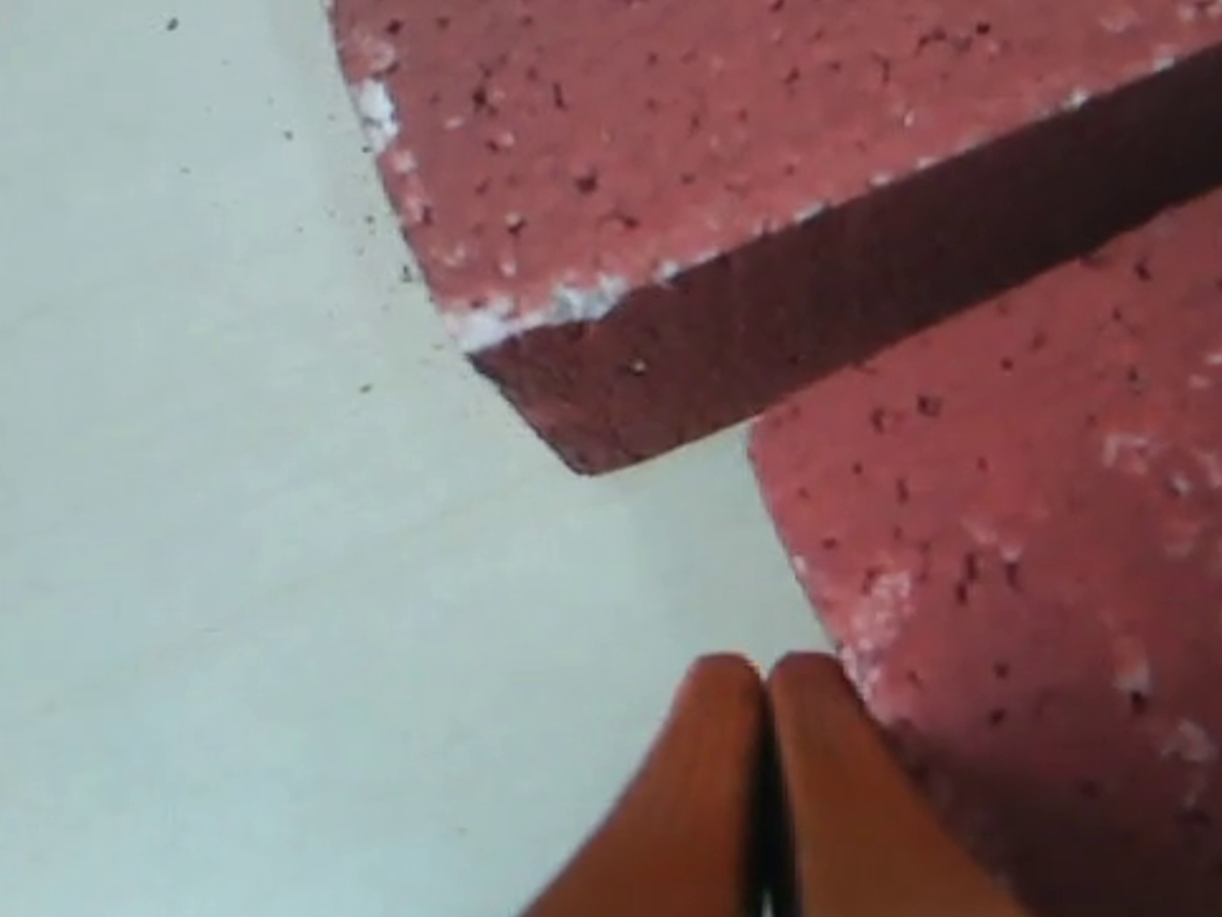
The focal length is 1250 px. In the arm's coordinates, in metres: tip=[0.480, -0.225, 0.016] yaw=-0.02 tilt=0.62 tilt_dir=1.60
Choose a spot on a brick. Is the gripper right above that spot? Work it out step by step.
Brick: pixel (1180, 542)
Going straight down, the gripper lands at: (772, 754)
Error right in the picture ~ 0.033 m
Error up in the picture ~ 0.016 m
Picture right, in the arm's axes = (cos(yaw), sin(yaw)) = (cos(-0.02), sin(-0.02)) = (1.000, -0.020)
Picture up, in the arm's axes = (-sin(yaw), cos(yaw)) = (0.020, 1.000)
Move = error right * picture right + error up * picture up = 0.033 * (1.000, -0.020) + 0.016 * (0.020, 1.000) = (0.033, 0.015) m
Target = tip + move = (0.480, -0.225) + (0.033, 0.015) = (0.513, -0.210) m
Distance to move = sqrt(0.033**2 + 0.015**2) = 0.036 m
Lined up (within 0.02 m)? 0.036 >= 0.02, so no
